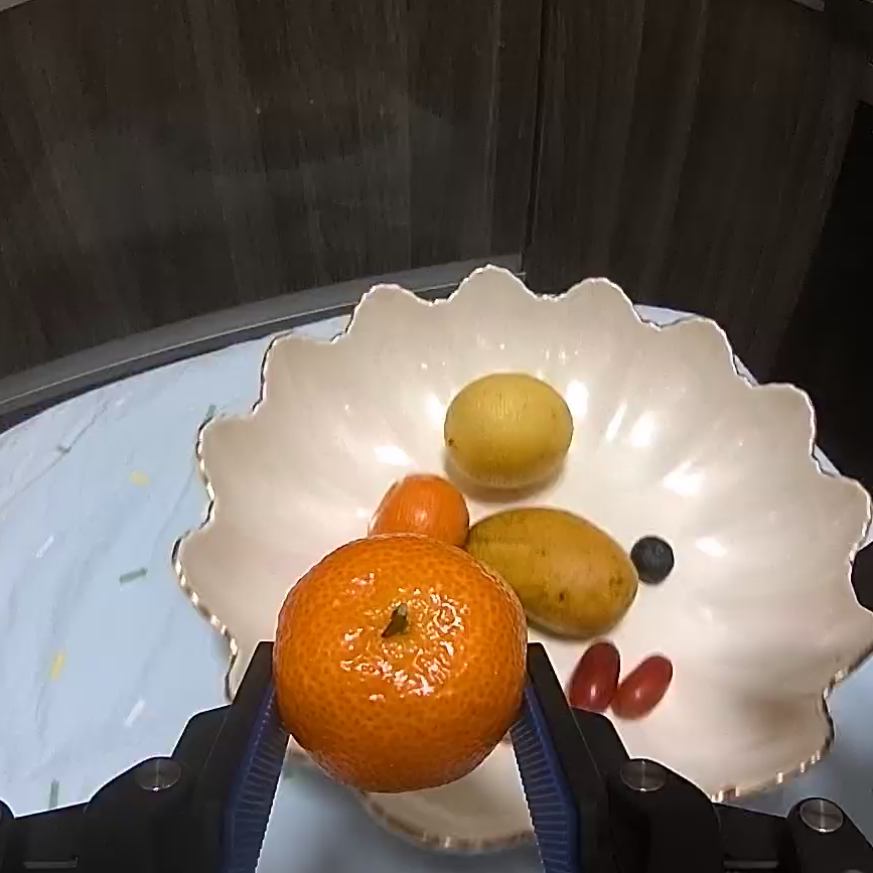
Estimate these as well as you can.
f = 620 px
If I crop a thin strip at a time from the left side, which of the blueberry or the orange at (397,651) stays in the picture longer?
the blueberry

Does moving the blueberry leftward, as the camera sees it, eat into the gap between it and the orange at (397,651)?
yes

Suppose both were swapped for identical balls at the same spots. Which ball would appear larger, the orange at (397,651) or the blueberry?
the orange

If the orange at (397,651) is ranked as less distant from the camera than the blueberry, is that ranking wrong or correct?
correct

